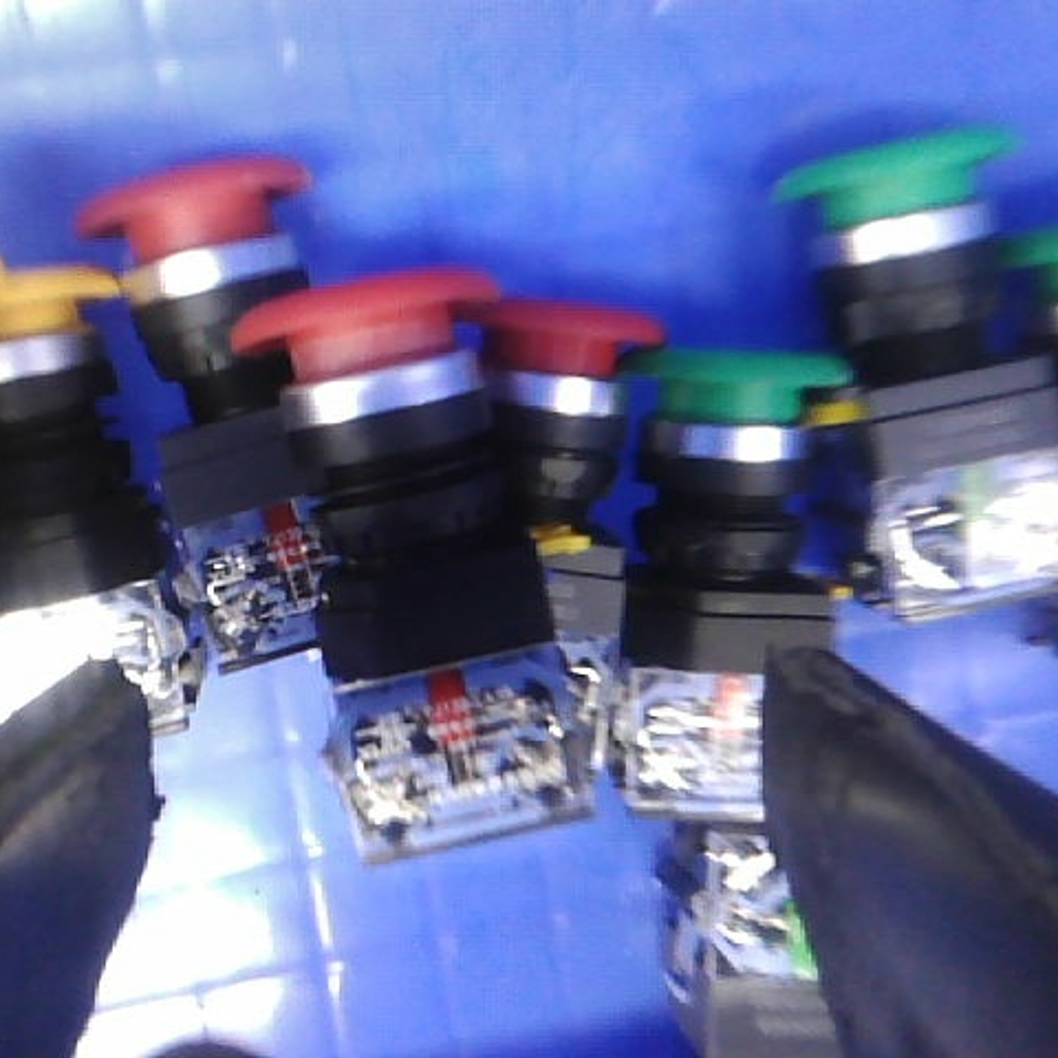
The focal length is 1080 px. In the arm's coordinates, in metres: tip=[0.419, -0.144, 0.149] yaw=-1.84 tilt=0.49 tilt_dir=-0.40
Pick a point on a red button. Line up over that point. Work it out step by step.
Red button: pixel (210, 203)
Spot straight below the gripper: (428, 764)
Offset right in the image ≈ -0.032 m
Offset up in the image ≈ 0.074 m
Image right, in the arm's axes = (cos(yaw), sin(yaw)) = (cos(-1.84), sin(-1.84)) = (-0.266, -0.964)
Image up, in the arm's axes = (-sin(yaw), cos(yaw)) = (0.964, -0.266)
Move = offset right × image right + offset up × image up = -0.032 × (-0.266, -0.964) + 0.074 × (0.964, -0.266) = (0.080, 0.011) m
New position = tip + move = (0.419, -0.144) + (0.080, 0.011) = (0.499, -0.133) m
Length of the move = √(0.080² + 0.011²) = 0.081 m
Already lined up (within 0.02 m)? 0.081 ≥ 0.02, so no
